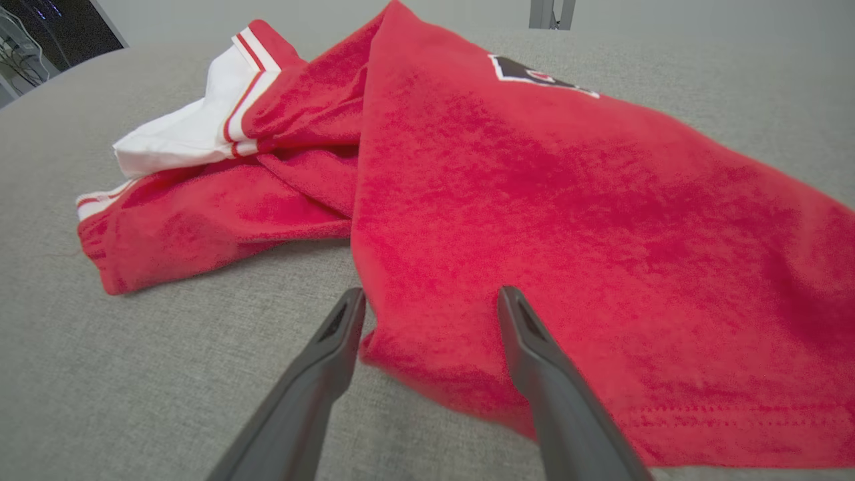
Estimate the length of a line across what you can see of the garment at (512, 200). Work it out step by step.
Real size ≈ 13.0 cm
Opposite edges: (443, 405), (554, 79)
Apparent size = √((554 - 443)² + (405 - 79)²) = 344 px
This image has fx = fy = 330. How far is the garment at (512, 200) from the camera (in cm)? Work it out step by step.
Distance = focal length · real size / apparent size = 330 · 13.0 / 344 = 12.5 cm
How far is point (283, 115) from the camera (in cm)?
14.9
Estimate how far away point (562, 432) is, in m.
0.063
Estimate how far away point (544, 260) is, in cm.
11.7
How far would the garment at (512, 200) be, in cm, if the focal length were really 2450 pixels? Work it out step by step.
Distance = focal length · real size / apparent size = 2450 · 13.0 / 344 = 92.6 cm
